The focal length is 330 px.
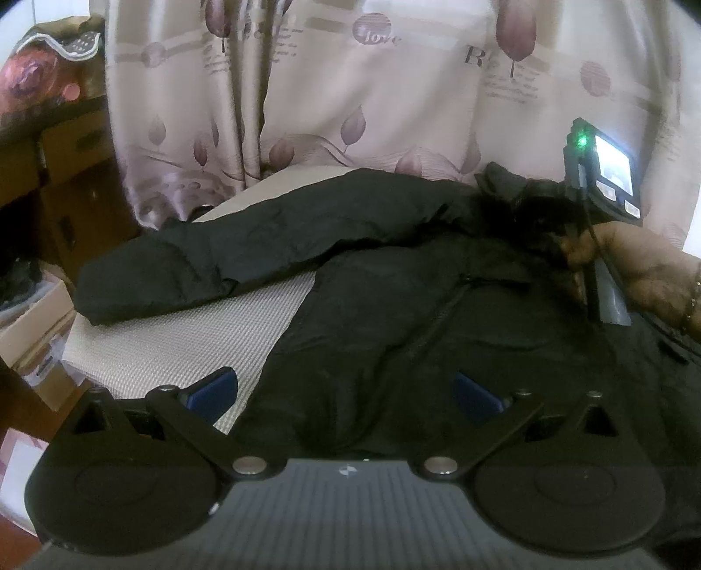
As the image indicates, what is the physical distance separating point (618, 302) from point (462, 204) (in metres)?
0.250

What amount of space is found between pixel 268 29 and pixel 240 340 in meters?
0.604

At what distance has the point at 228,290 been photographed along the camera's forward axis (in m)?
0.268

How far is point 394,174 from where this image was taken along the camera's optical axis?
42.2 cm

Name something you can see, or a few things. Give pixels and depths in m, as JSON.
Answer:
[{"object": "patterned pink curtain", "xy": [351, 101], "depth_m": 0.580}, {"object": "pale woven cover", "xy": [184, 338], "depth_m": 0.229}, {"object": "large black padded jacket", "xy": [394, 316], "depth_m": 0.237}]

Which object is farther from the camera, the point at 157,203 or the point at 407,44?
the point at 157,203

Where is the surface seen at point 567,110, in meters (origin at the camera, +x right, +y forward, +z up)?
(0.437, 0.463, 0.367)

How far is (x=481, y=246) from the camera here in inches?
14.45

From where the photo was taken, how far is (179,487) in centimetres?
4.9

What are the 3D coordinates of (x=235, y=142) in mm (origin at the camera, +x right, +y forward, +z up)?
(-242, 625, 330)

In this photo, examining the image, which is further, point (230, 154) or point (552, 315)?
point (230, 154)

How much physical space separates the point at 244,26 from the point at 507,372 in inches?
28.22

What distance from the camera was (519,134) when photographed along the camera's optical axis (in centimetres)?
52.1

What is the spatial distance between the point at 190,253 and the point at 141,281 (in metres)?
0.067

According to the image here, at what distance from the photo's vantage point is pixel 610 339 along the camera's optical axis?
240 millimetres

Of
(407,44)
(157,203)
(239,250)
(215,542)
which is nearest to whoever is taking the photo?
(215,542)

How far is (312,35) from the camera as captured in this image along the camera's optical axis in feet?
1.535

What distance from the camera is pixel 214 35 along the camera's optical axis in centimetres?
47.0
